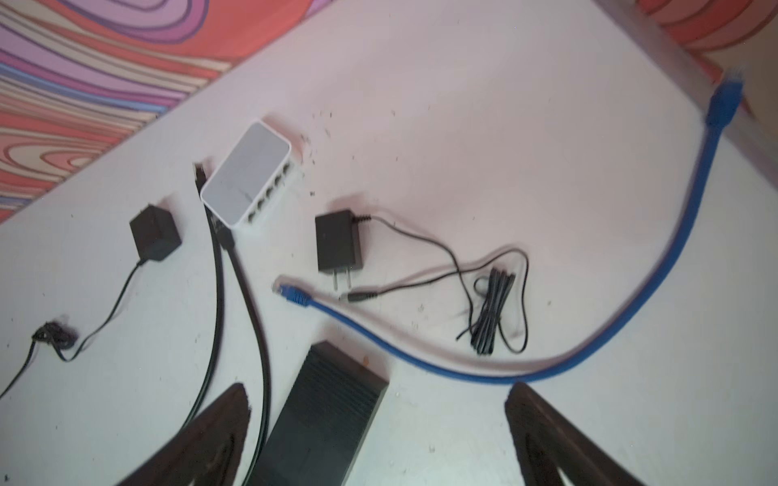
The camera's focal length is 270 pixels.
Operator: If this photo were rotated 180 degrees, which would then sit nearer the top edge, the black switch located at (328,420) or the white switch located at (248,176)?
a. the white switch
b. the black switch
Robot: b
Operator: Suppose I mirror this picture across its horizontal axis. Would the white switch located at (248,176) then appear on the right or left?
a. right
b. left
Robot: b
